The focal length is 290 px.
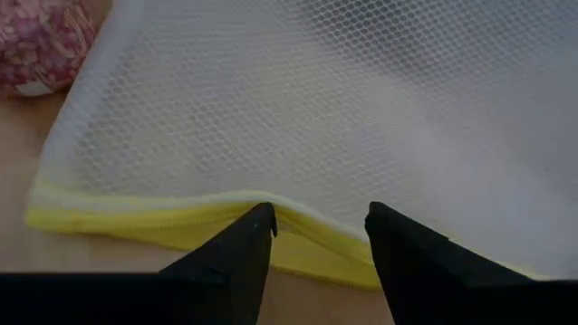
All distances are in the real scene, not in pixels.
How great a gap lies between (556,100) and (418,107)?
0.087 m

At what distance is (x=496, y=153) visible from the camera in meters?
0.168

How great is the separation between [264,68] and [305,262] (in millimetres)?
100

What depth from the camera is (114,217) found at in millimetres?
119

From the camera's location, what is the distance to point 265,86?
6.09 inches

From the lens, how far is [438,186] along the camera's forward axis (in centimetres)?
15.6

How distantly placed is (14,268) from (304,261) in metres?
0.115

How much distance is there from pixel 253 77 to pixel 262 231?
0.096m

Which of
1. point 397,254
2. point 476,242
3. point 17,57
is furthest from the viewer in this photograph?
point 476,242

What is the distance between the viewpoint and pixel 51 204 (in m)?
0.116

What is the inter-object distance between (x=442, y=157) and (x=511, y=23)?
9.3cm

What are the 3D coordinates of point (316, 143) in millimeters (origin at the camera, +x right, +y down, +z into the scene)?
(14, -10, 152)

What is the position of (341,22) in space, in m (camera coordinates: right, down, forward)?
(0.030, -0.079, 0.166)

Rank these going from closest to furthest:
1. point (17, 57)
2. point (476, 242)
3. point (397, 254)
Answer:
1. point (397, 254)
2. point (17, 57)
3. point (476, 242)

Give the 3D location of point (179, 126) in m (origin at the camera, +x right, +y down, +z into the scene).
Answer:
(-0.052, -0.017, 0.140)

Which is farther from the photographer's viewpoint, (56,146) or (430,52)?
(430,52)

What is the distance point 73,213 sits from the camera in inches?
4.62

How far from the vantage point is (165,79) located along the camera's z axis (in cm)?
14.4

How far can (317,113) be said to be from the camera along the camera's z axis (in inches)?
6.15

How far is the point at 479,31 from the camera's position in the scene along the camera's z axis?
6.74 inches

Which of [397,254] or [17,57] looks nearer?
[397,254]

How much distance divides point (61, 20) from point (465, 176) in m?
0.204

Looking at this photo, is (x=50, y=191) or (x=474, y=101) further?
(x=474, y=101)
